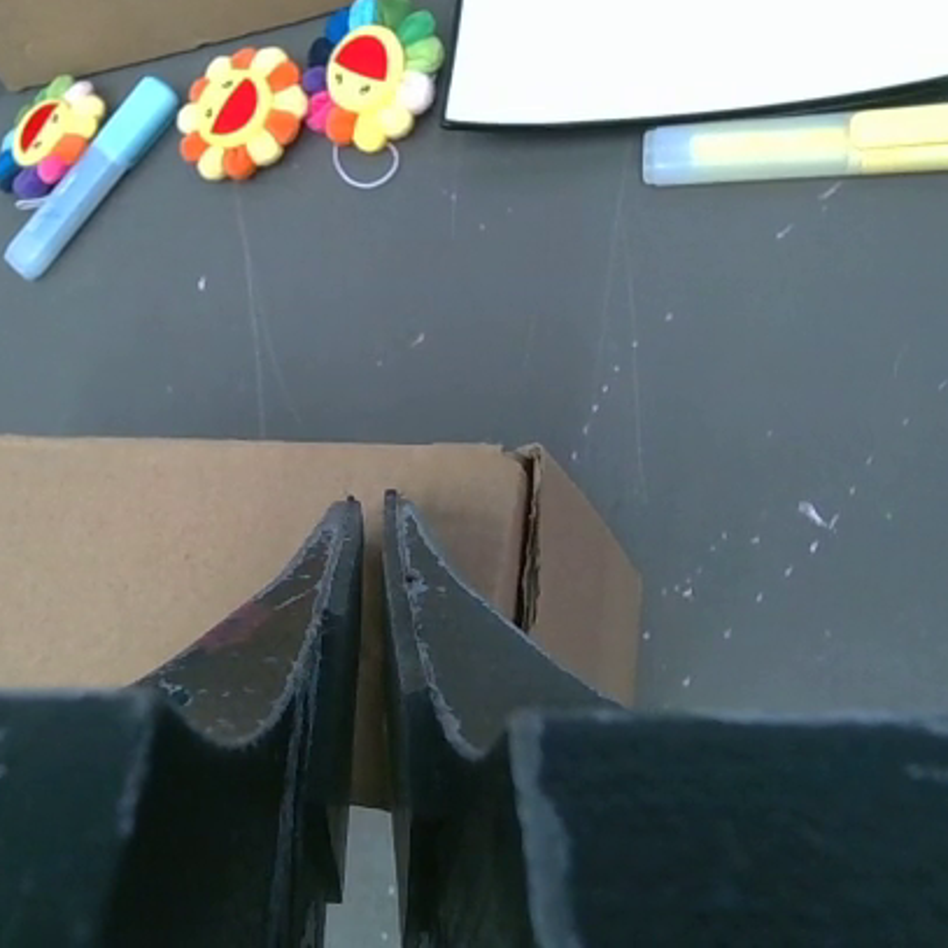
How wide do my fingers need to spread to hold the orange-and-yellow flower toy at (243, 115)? 2.6 in
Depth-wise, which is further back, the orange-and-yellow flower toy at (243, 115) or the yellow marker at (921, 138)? The orange-and-yellow flower toy
